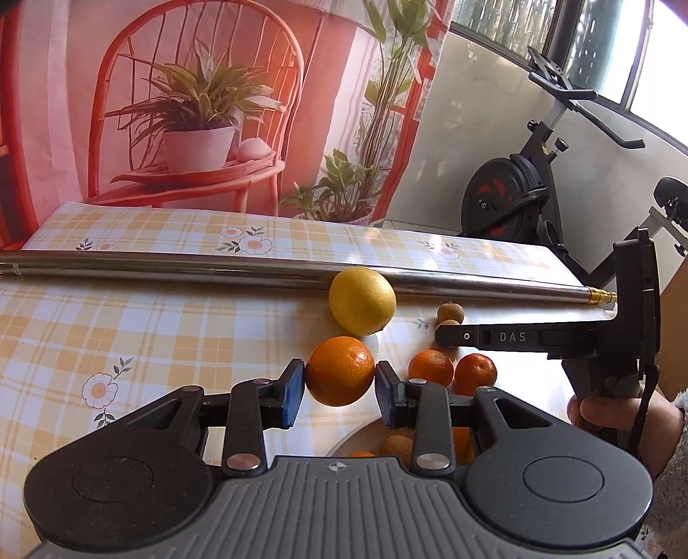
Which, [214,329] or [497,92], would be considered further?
[497,92]

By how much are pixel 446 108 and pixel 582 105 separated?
66.0 cm

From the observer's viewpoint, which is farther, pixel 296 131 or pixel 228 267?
pixel 296 131

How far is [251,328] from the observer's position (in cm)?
26.7

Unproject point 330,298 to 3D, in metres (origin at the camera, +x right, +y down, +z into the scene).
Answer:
(-0.006, 0.006, 0.276)

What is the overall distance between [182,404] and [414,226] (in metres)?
1.608

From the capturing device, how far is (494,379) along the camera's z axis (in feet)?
0.814

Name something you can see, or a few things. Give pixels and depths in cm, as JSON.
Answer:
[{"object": "white plate", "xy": [356, 438], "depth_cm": 18.5}, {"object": "long steel pole", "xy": [171, 267], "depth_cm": 26.8}, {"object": "exercise bike", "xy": [529, 189], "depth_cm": 102.6}, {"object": "checked tablecloth", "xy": [128, 336], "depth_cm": 22.6}, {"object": "orange tangerine", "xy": [340, 370], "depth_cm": 13.7}, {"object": "yellow lemon", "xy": [362, 306], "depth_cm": 25.8}]

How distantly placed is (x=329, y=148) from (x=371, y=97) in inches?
7.11

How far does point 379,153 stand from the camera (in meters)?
0.873

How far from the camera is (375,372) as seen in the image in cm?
14.2

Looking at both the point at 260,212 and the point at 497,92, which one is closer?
the point at 260,212

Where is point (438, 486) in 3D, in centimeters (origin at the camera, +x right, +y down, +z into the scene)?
(2.0, 3.8, 5.2)

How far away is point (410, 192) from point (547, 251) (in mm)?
974

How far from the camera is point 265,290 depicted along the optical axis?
304mm

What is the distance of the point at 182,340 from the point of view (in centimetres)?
23.9

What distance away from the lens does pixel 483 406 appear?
0.265 feet

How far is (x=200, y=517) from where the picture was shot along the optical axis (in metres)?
0.043
